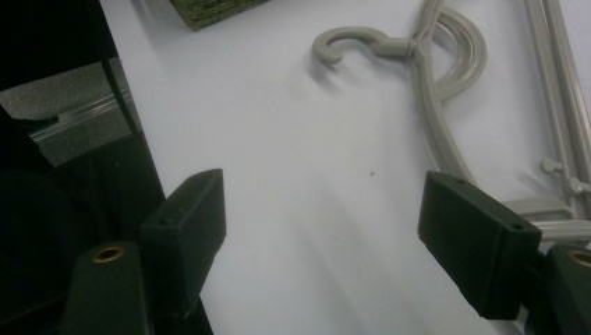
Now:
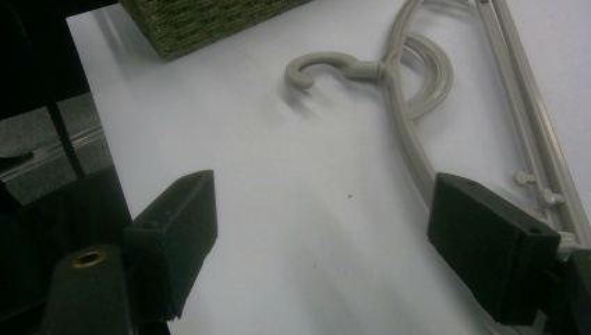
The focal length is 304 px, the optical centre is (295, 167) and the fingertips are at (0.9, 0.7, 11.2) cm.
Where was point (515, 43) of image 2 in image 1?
[556, 23]
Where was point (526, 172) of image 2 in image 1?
[554, 159]
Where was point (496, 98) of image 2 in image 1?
[530, 81]
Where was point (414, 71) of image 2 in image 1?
[446, 50]
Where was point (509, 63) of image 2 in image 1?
[548, 44]
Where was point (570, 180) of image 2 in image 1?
out of view
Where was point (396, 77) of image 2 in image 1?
[426, 56]
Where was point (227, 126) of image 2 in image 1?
[253, 99]
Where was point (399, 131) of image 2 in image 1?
[426, 112]
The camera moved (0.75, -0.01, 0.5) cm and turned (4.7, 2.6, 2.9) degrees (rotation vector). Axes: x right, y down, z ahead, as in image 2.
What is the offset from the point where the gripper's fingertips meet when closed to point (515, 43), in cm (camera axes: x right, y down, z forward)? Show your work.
In image 1: (556, 23)
Lens distortion: small
With the camera's turn undone = (556, 23) rotated by (-4.7, -2.6, -2.9) degrees = (518, 45)
Disparity in x = 518 − 515 = 3 px, too small to triangulate
Depth by eye ≈ 26.5 cm
Right of the camera ≈ 19.4 cm
Down from the camera ≈ -10.9 cm
Offset = (right, down, depth) − fingertips = (19.4, -10.9, 26.5) − (0.9, 0.7, 11.2) = (18.5, -11.6, 15.3) cm
Would the fingertips close on that exact spot? no
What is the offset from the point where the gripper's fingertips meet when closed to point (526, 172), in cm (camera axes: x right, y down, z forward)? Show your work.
In image 1: (554, 159)
Lens distortion: small
With the camera's turn undone = (554, 159) rotated by (-4.7, -2.6, -2.9) degrees = (531, 172)
Disparity in x = 531 − 526 = 5 px, too small to triangulate
Depth by eye ≈ 20.4 cm
Right of the camera ≈ 15.7 cm
Down from the camera ≈ 0.3 cm
Offset = (right, down, depth) − fingertips = (15.7, 0.3, 20.4) − (0.9, 0.7, 11.2) = (14.8, -0.4, 9.2) cm
Would the fingertips close on that exact spot? no
